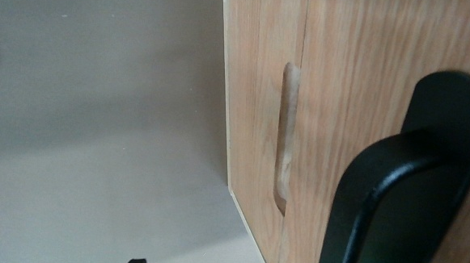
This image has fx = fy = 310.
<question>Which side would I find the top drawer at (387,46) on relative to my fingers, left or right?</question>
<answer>Right</answer>
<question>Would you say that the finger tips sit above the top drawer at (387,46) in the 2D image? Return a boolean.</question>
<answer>False</answer>
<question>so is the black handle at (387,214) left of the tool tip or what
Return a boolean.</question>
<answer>False</answer>
